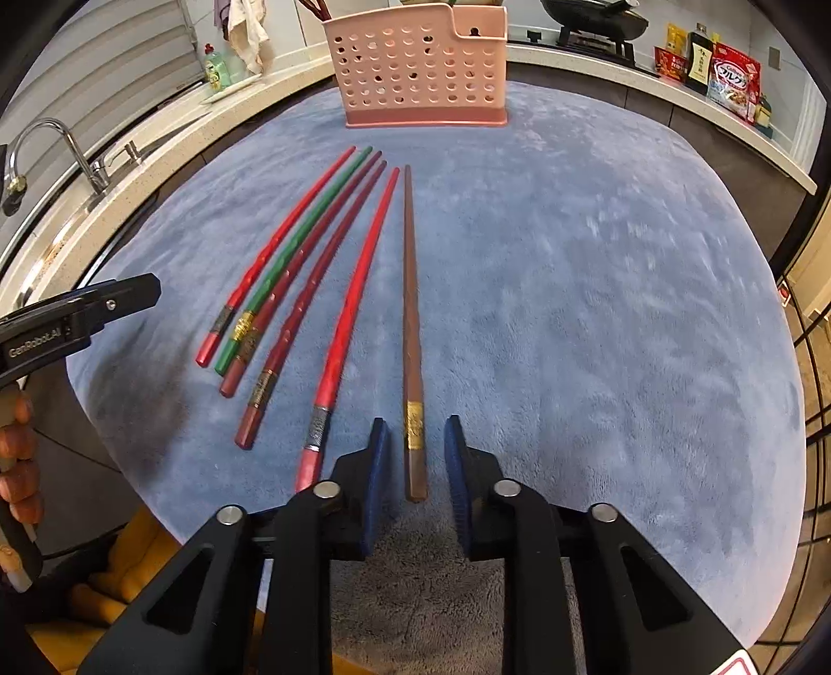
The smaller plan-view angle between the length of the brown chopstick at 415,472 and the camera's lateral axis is 88 deg.
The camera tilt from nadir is 33 deg.
